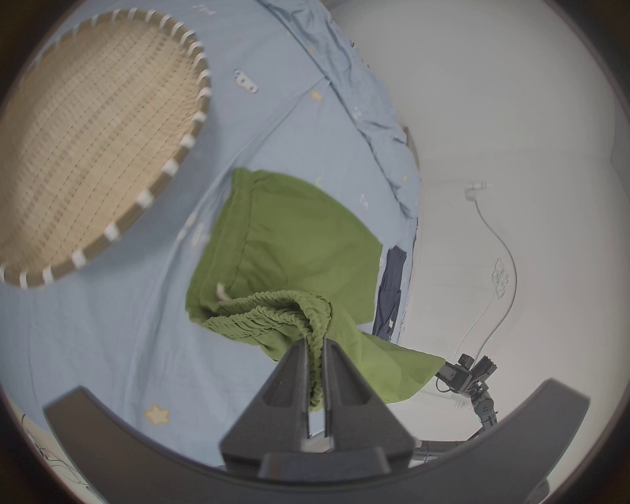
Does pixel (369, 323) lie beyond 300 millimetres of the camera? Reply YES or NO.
YES
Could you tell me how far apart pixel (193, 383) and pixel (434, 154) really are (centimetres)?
~207.0 centimetres
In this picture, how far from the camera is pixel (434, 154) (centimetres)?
~130.3 centimetres
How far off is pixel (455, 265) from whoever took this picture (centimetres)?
~84.6 centimetres
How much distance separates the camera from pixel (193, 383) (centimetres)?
~15.1 centimetres
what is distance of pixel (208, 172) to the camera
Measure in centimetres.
~17.0 centimetres
